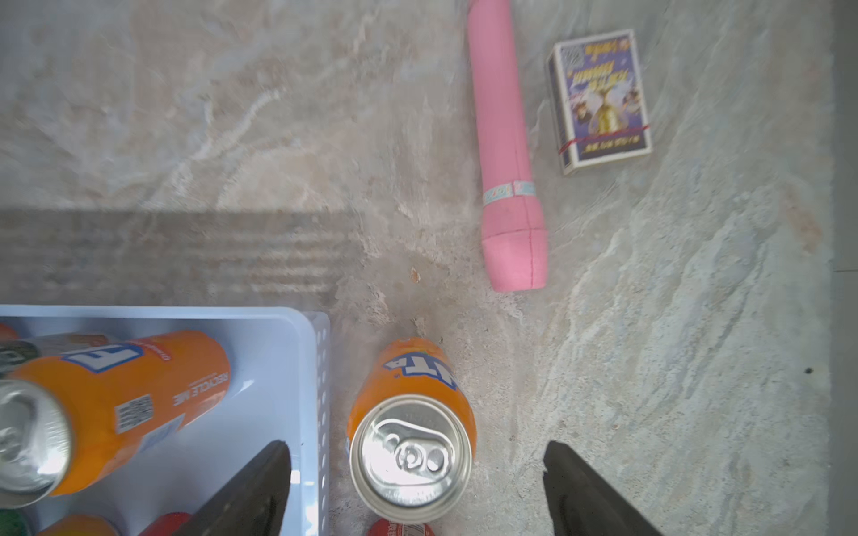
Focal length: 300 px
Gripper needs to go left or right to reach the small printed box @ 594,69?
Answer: Right
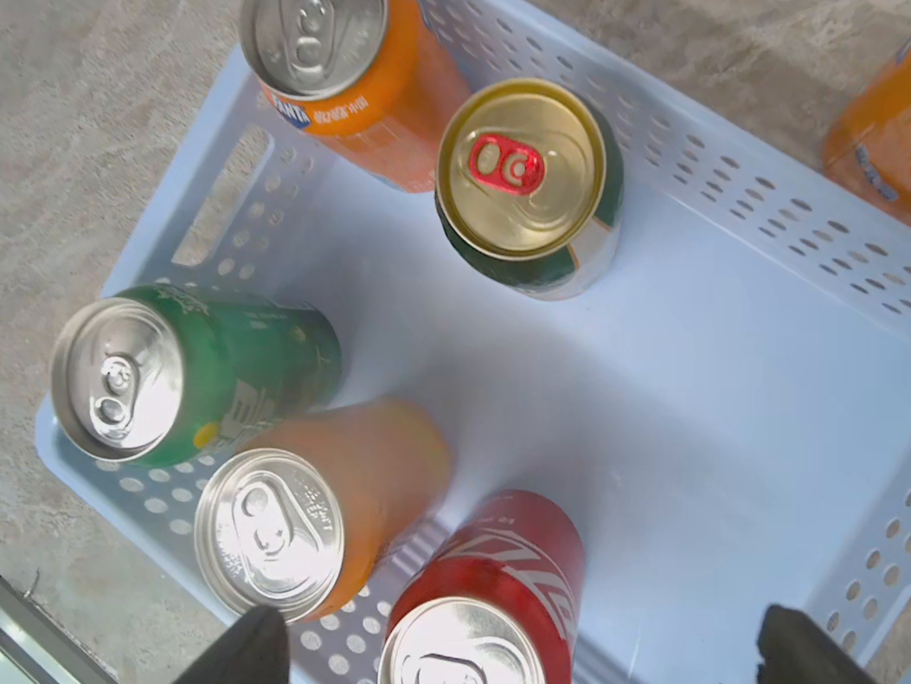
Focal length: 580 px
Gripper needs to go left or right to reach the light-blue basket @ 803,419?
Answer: Right
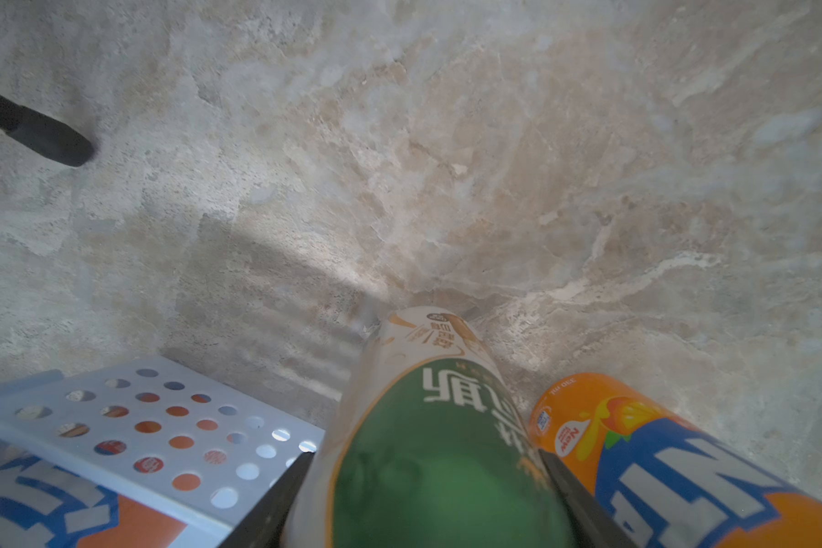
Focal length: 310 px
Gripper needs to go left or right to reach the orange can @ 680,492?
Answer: Right
